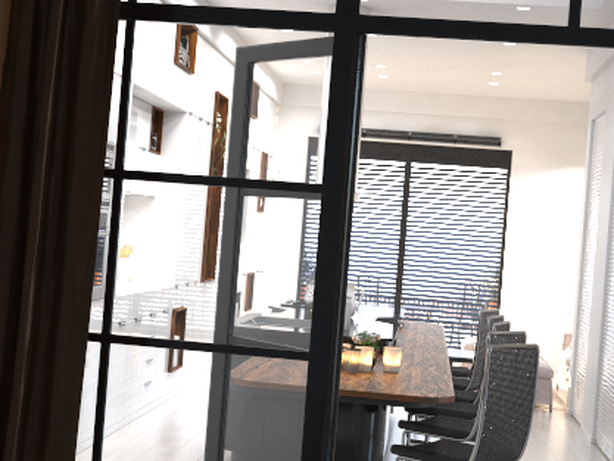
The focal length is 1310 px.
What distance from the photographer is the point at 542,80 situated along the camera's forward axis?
14435mm

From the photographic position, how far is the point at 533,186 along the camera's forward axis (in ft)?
53.6

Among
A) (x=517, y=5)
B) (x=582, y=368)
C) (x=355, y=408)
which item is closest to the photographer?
(x=517, y=5)

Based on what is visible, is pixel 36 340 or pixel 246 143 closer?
pixel 36 340

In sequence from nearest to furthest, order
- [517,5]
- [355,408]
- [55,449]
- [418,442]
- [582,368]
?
1. [55,449]
2. [517,5]
3. [355,408]
4. [418,442]
5. [582,368]

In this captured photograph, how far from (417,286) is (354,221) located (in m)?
1.15

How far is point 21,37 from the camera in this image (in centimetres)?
376

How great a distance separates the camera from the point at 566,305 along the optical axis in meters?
16.3

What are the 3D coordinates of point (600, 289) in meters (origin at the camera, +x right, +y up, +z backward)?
(2.34, -0.47, -10.52)

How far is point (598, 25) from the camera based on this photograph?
12.9 ft

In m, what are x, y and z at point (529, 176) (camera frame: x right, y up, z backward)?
(2.76, 0.68, -16.35)

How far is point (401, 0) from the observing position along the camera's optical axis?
3.98m

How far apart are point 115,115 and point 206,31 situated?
1.27ft

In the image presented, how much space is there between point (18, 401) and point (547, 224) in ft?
43.3

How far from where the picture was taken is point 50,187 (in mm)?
3740

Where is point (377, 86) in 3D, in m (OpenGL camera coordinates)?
(0.87, 1.78, -16.14)

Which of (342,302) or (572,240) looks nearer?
(342,302)

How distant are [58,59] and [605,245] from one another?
7.35 m

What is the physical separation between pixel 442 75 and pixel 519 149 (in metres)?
2.15

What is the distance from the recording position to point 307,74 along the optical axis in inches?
158

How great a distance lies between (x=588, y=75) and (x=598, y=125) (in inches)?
23.8

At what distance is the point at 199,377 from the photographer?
13.2 feet

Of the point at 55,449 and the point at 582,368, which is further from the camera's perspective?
the point at 582,368
